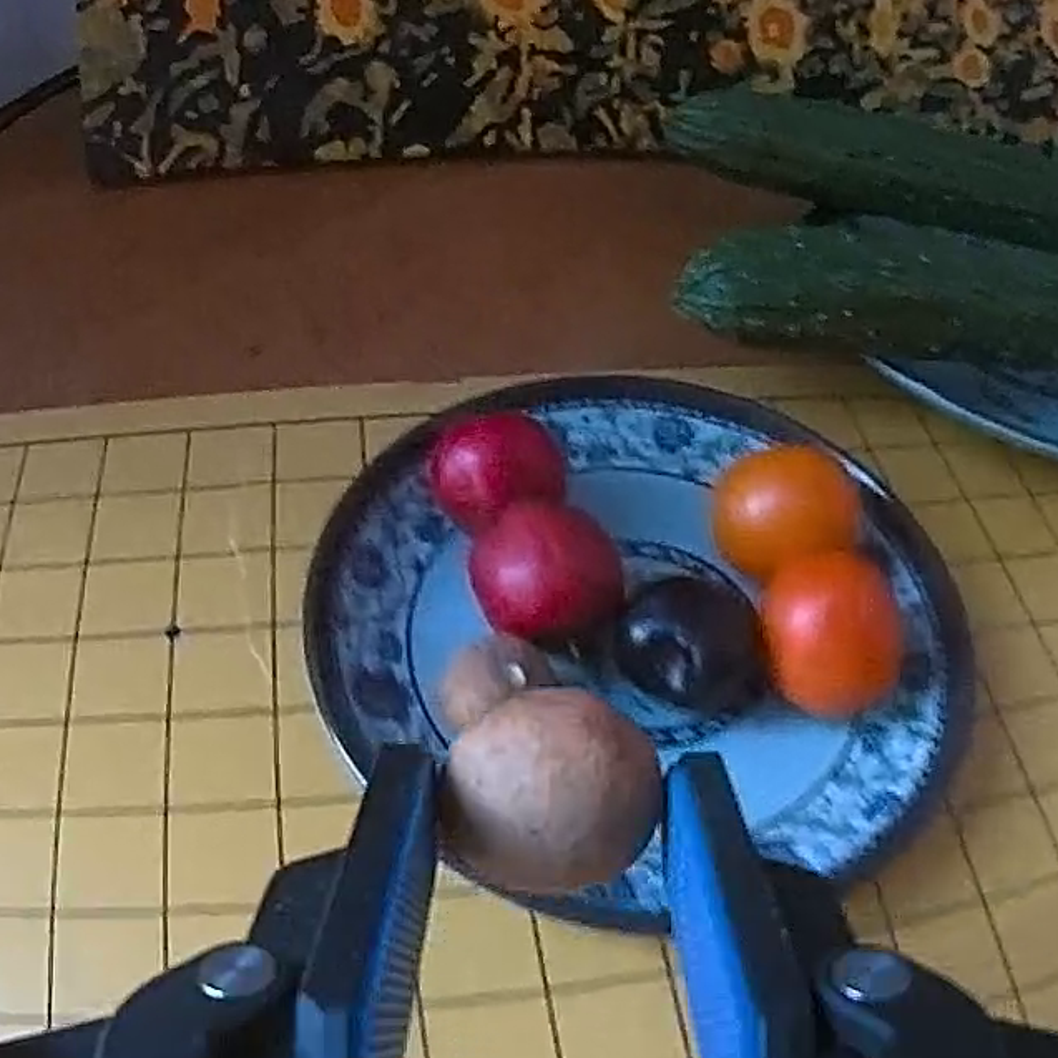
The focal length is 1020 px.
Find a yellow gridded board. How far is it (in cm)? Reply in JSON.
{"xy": [68, 749], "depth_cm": 19.6}
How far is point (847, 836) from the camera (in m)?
0.190
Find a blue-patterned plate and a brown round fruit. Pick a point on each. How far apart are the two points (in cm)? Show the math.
Blue-patterned plate: pixel (834, 794), depth ≈ 20.0 cm
Brown round fruit: pixel (548, 788), depth ≈ 11.0 cm
Offset across the image ≈ 6.6 cm
Depth offset = 20.0 - 11.0 = 9.0 cm
Distance = √(offset across the image² + depth offset²) = √(6.6² + 9.0²) = 11.2 cm
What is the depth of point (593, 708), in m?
0.119
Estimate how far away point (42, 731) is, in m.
0.198
